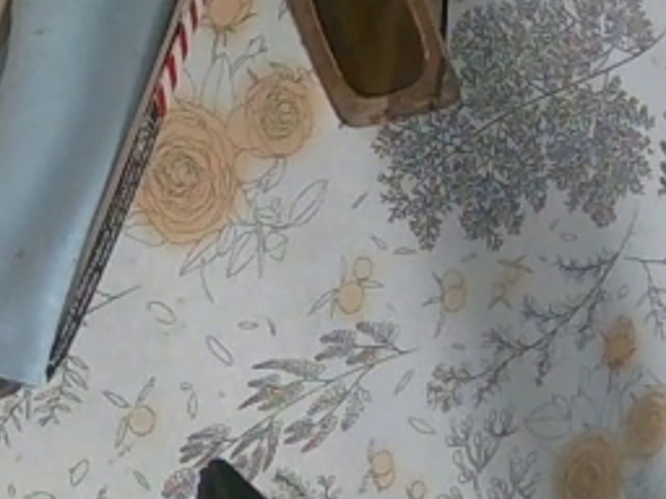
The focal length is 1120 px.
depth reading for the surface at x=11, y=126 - 28.1 cm
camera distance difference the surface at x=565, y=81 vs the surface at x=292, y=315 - 8.3 cm
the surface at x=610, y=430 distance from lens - 47.5 cm
